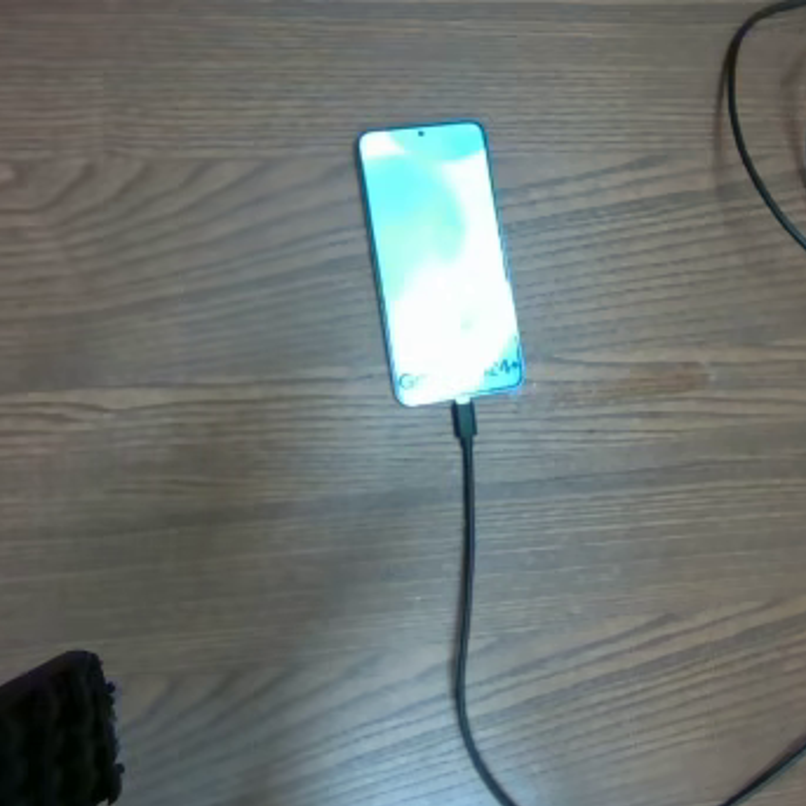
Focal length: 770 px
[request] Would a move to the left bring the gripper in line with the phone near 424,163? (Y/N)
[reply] Y
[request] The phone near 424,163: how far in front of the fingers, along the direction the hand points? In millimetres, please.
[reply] Approximately 387 mm
